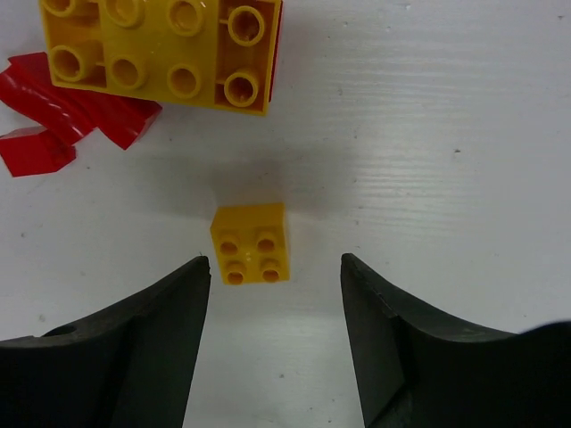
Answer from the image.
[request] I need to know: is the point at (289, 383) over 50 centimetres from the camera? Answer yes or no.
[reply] no
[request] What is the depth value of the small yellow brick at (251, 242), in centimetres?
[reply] 15.3 centimetres
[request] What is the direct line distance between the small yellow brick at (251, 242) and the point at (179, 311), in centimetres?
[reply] 5.2 centimetres
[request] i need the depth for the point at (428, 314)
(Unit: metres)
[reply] 0.083 metres
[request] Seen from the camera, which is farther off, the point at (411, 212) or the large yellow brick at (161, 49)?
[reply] the point at (411, 212)
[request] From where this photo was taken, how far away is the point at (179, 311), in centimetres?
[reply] 10.7 centimetres
